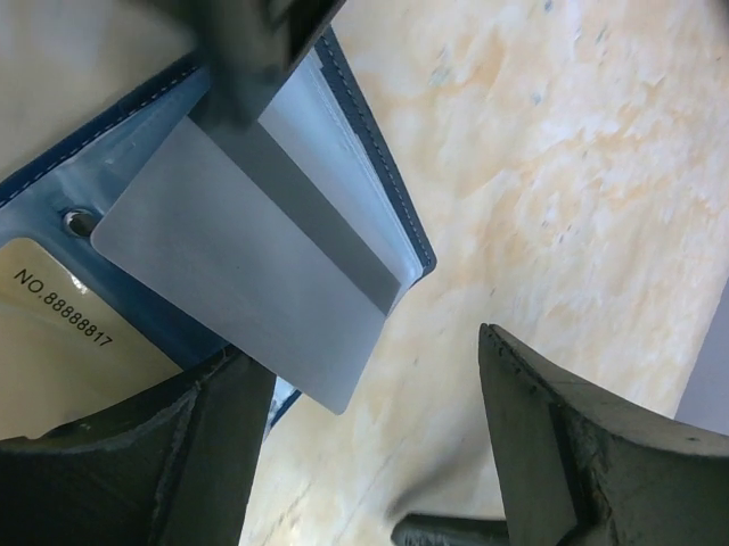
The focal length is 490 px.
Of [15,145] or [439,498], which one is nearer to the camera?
[15,145]

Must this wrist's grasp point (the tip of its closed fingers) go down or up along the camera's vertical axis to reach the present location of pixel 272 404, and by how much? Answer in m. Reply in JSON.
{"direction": "down", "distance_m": 0.022}

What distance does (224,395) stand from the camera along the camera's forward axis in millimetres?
102

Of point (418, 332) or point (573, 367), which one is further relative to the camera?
point (573, 367)

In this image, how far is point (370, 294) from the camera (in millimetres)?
155

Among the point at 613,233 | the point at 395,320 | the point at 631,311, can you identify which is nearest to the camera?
the point at 395,320

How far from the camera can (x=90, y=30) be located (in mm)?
99

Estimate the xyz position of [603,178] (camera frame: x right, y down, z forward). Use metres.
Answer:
(0.115, -0.046, 0.234)

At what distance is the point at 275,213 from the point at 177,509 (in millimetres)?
69

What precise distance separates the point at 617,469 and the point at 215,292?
0.290 ft

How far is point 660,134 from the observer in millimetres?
256

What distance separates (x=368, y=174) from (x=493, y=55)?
6.5cm

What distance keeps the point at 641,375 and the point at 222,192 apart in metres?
0.35

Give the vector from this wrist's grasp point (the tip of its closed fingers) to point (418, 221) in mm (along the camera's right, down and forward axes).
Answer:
(16, -37, 19)

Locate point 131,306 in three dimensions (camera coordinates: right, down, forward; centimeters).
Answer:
(-5.5, 0.8, 11.6)

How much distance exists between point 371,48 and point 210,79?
0.05 m

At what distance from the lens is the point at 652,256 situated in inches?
11.78

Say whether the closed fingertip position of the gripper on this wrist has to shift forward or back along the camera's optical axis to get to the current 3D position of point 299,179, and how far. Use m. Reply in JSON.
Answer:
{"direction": "back", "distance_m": 0.023}

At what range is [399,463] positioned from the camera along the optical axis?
208 mm

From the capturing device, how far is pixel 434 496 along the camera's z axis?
0.23m

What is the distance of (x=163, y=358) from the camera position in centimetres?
12.5

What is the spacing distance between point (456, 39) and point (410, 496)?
0.618 ft

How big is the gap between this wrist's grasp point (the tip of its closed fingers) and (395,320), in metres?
0.03

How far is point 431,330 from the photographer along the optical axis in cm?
19.3

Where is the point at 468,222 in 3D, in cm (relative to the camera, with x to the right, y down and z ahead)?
(3.9, -1.9, 18.5)

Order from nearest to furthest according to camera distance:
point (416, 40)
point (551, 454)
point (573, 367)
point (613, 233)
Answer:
point (551, 454), point (416, 40), point (613, 233), point (573, 367)

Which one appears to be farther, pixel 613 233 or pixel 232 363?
pixel 613 233
